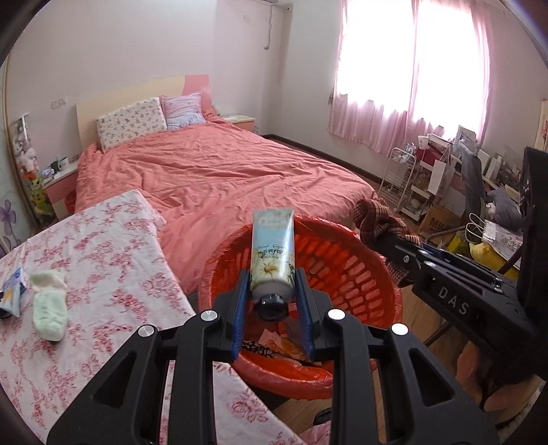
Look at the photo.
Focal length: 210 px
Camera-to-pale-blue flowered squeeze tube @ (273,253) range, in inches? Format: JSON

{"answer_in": 4.8}

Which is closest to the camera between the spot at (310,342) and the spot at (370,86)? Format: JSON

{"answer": "spot at (310,342)"}

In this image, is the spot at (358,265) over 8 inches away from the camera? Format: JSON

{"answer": true}

